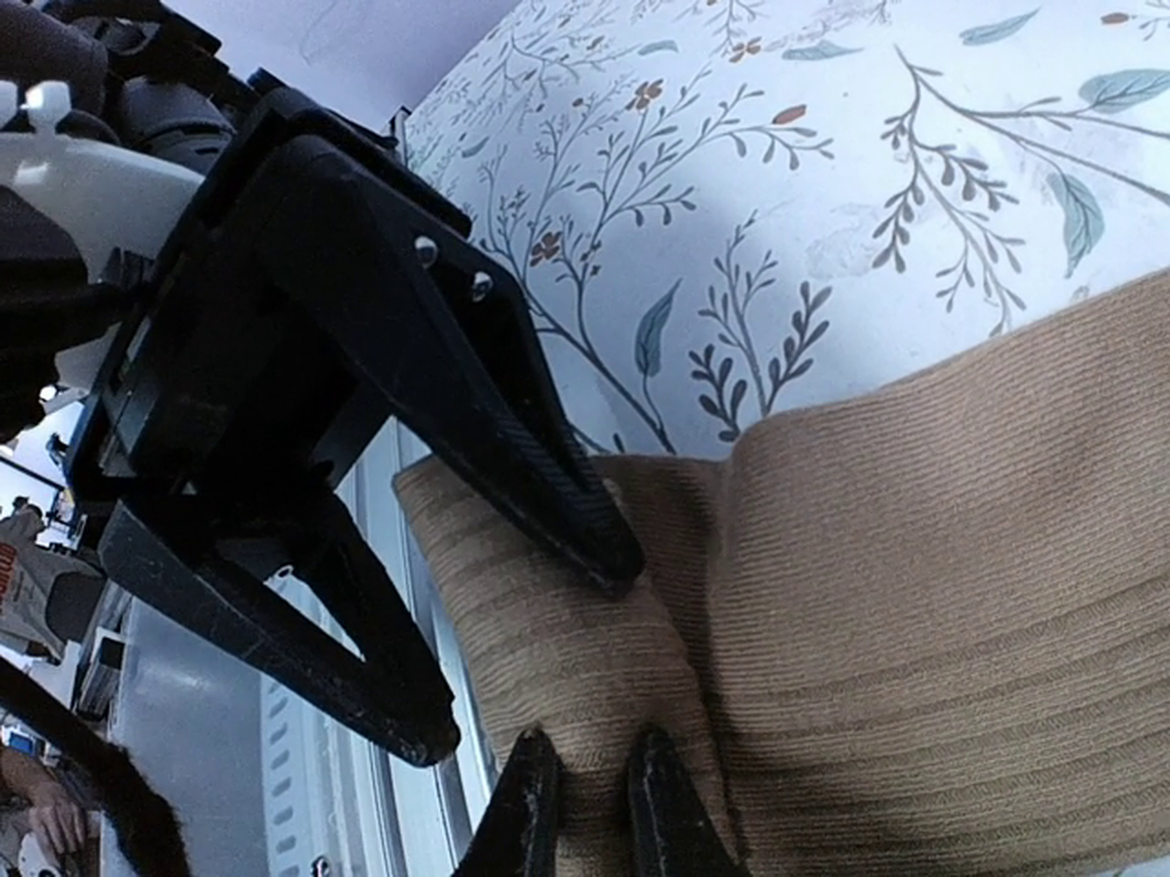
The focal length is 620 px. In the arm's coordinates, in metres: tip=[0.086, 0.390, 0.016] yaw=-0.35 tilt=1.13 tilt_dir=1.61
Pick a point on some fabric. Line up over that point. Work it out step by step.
Fabric: at (907, 598)
Where the gripper would land: (596, 753)
Gap right in the image ≈ 0.051 m
Gap up in the image ≈ 0.017 m
Image right, in the arm's axes = (cos(yaw), sin(yaw)) = (cos(-0.35), sin(-0.35)) = (0.939, -0.343)
Image up, in the arm's axes = (-sin(yaw), cos(yaw)) = (0.343, 0.939)
Move = gap right × image right + gap up × image up = 0.051 × (0.939, -0.343) + 0.017 × (0.343, 0.939) = (0.054, -0.002) m
Target = tip + move = (0.086, 0.390) + (0.054, -0.002) = (0.140, 0.388) m
Length of the move = √(0.054² + (-0.002)²) = 0.054 m
Lined up already (within 0.02 m)? 0.054 ≥ 0.02, so no
